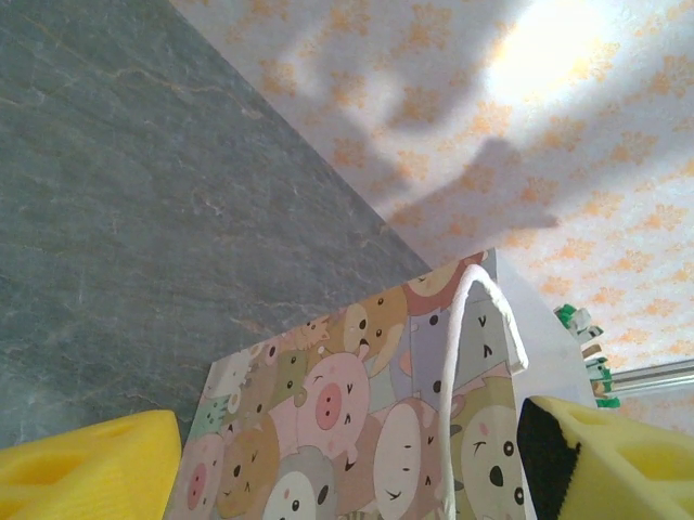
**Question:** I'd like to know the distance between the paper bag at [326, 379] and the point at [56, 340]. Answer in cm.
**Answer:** 19.2

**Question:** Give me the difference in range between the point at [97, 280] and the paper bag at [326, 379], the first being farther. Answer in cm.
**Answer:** 6.9

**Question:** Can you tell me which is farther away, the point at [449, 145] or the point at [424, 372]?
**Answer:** point at [449, 145]

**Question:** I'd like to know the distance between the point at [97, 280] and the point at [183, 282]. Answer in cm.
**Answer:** 7.4

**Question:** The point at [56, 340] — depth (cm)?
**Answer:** 29.3

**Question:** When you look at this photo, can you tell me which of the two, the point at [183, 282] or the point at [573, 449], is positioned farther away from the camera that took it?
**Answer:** point at [183, 282]

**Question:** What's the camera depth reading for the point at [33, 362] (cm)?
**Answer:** 27.9

